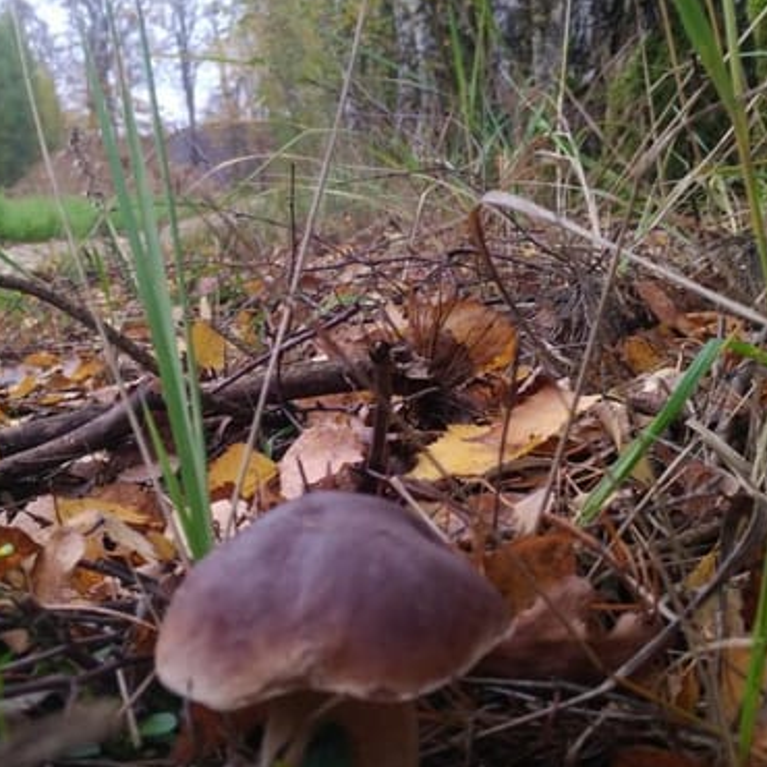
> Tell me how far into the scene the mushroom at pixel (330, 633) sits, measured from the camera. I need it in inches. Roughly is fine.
~10 in
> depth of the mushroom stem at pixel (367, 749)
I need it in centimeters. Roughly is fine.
~30 cm
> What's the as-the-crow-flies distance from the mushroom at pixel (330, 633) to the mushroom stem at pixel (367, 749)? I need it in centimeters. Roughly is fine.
~5 cm
